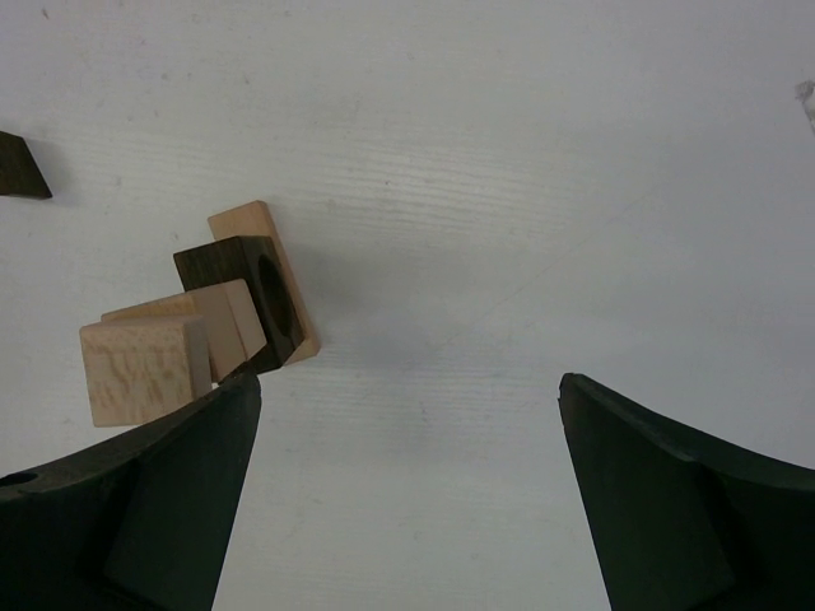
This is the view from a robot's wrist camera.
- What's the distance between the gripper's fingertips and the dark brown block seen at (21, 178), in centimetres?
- The dark brown block seen at (21, 178) is 23.9 centimetres away.
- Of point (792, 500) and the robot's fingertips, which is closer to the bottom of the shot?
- Point (792, 500) is closer to the bottom edge than the robot's fingertips.
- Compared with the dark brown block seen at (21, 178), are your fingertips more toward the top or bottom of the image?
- The fingertips are closer to the bottom edge than the dark brown block seen at (21, 178).
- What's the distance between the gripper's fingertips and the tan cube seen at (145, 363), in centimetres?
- The tan cube seen at (145, 363) is 7.5 centimetres away.
